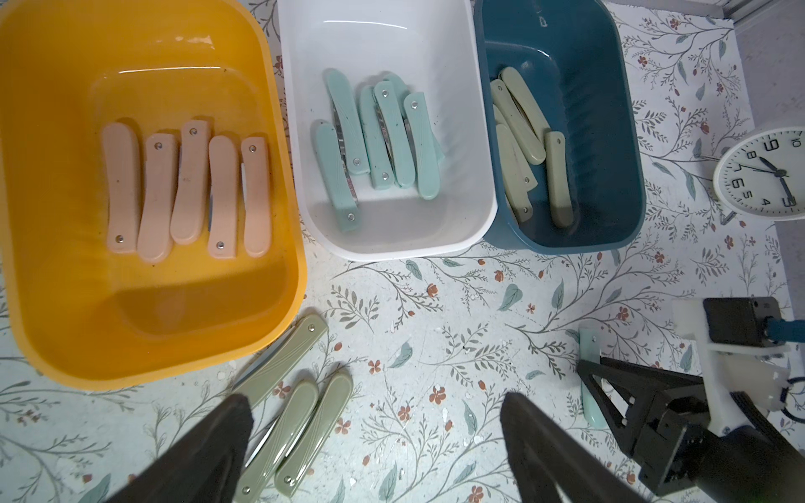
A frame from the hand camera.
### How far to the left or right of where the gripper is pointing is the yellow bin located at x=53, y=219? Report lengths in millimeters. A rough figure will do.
227 mm to the left

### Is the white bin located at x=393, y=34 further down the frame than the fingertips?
no

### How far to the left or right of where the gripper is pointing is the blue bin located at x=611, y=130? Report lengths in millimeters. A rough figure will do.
233 mm to the right

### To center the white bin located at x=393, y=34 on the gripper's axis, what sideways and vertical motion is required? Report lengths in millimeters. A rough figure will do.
10 mm to the right / 141 mm up

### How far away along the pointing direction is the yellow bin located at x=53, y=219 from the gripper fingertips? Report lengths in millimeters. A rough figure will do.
around 120 mm

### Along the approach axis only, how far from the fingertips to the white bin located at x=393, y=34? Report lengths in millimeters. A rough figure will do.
around 281 mm

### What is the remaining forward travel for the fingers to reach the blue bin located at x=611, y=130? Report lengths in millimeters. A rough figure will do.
around 245 mm

